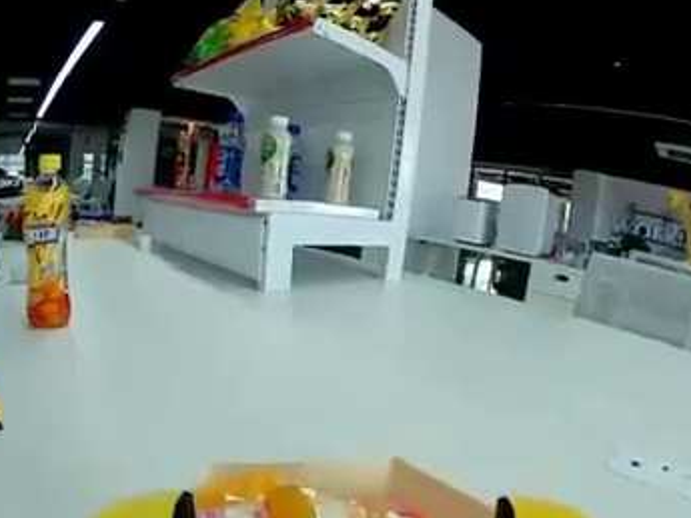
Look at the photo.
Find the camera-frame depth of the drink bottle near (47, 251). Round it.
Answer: 0.42 metres.
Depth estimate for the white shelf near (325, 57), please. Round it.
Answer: 0.84 metres.
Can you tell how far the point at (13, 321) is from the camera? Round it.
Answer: 0.43 metres.
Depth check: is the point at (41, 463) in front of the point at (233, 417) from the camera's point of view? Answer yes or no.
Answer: Yes.
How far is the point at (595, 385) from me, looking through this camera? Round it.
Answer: 0.46 metres.
